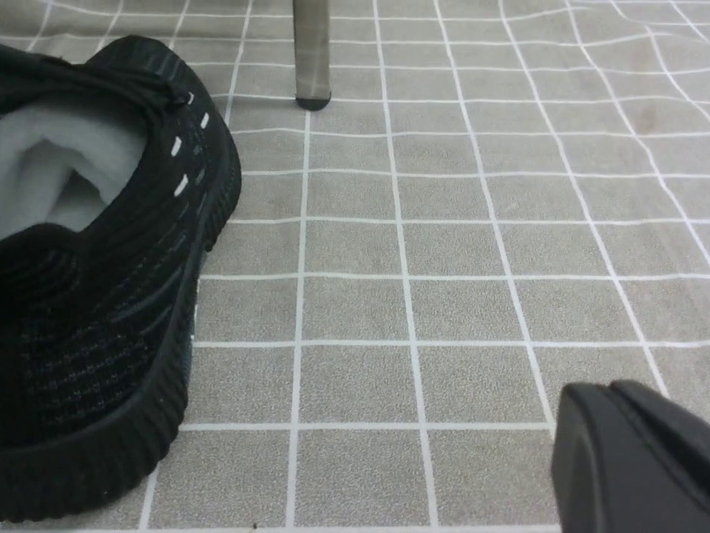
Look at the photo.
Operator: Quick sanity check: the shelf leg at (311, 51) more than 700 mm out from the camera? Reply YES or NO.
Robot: NO.
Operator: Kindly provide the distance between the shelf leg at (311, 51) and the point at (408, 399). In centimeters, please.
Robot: ~21.8 cm
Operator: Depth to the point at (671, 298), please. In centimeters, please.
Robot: About 30.3 cm.
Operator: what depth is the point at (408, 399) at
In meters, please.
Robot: It's roughly 0.259 m from the lens.
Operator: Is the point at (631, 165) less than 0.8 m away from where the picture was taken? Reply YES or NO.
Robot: YES.
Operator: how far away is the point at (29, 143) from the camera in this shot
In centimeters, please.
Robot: 24.0 cm, roughly.
